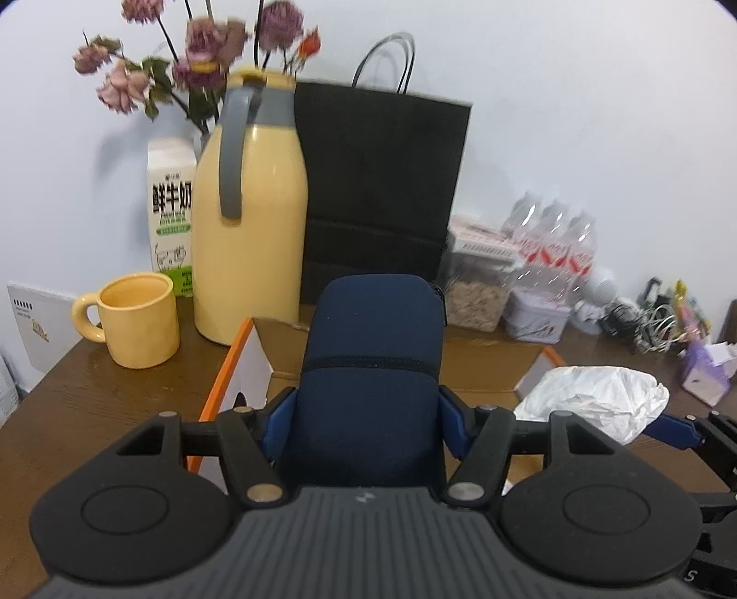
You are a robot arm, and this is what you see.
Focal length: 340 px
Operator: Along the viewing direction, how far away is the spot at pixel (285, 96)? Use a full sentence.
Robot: The estimated depth of the spot at pixel (285, 96) from the camera is 307 mm.
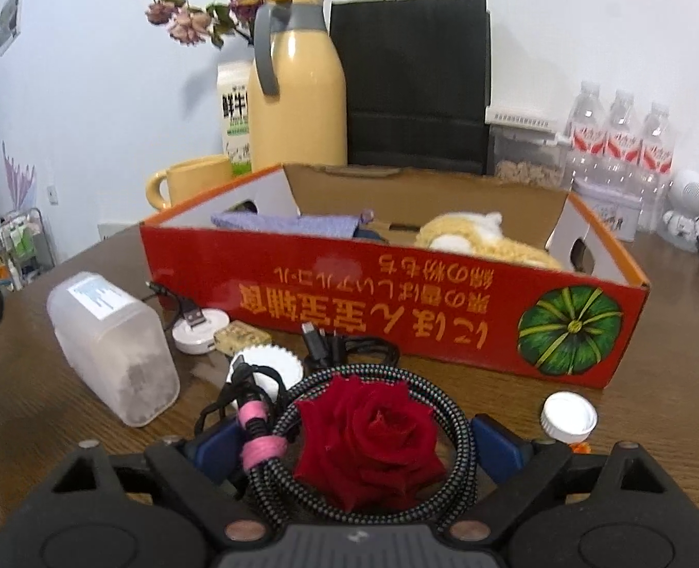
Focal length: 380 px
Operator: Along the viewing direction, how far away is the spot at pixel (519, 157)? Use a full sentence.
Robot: The estimated depth of the spot at pixel (519, 157) from the camera is 481 mm.
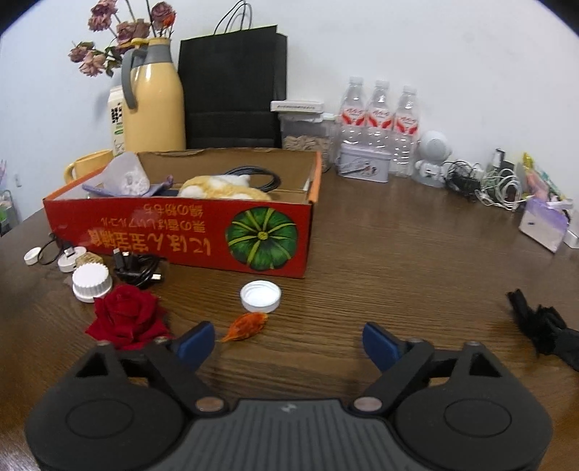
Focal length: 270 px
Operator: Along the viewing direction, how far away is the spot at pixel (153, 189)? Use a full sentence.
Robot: The estimated depth of the spot at pixel (153, 189) from the camera is 314 mm.
